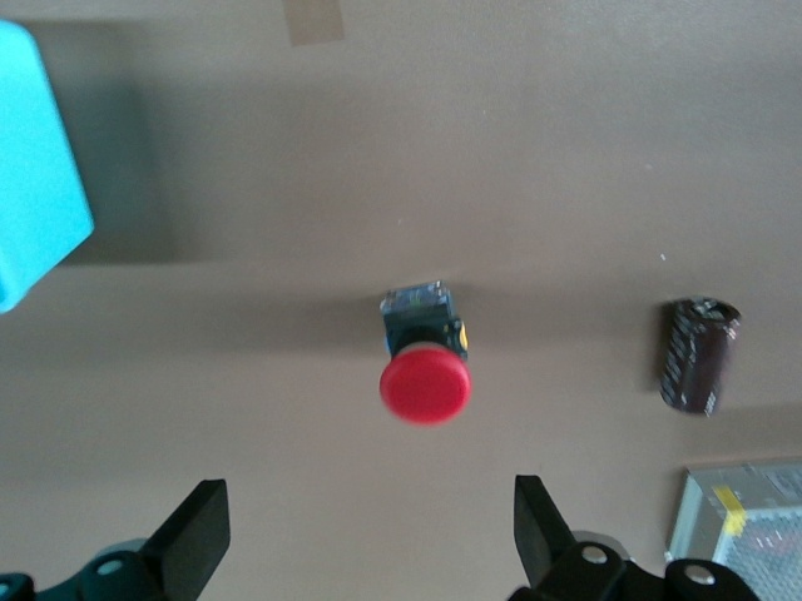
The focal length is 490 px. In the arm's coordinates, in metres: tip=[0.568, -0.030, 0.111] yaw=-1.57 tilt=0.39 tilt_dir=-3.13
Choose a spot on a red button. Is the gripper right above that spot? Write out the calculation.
Red button: pixel (424, 385)
Spot straight below the gripper: (379, 401)
Offset right in the picture ≈ 0.019 m
Offset up in the picture ≈ 0.009 m
Picture right, in the arm's axes = (cos(yaw), sin(yaw)) = (cos(-1.57), sin(-1.57)) = (0.001, -1.000)
Picture up, in the arm's axes = (-sin(yaw), cos(yaw)) = (1.000, 0.001)
Move = offset right * picture right + offset up * picture up = 0.019 * (0.001, -1.000) + 0.009 * (1.000, 0.001) = (0.009, -0.019) m
New position = tip + move = (0.568, -0.030) + (0.009, -0.019) = (0.577, -0.049) m
Length of the move = sqrt(0.009^2 + (-0.019)^2) = 0.021 m
Lined up (within 0.02 m)? 0.021 >= 0.02, so no
